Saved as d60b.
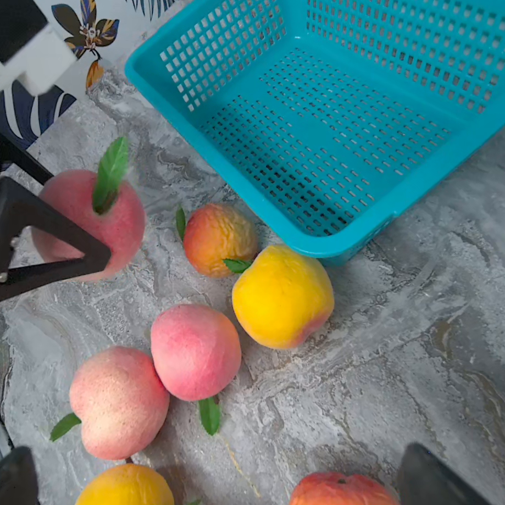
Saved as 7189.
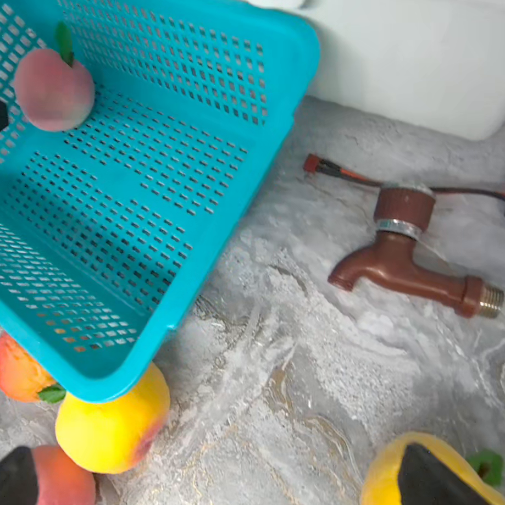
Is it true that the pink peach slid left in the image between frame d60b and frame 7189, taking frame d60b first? yes
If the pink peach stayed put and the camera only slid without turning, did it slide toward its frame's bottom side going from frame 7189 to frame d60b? no
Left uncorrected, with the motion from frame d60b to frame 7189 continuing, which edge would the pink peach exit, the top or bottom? top
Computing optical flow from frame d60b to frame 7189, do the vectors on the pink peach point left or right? left
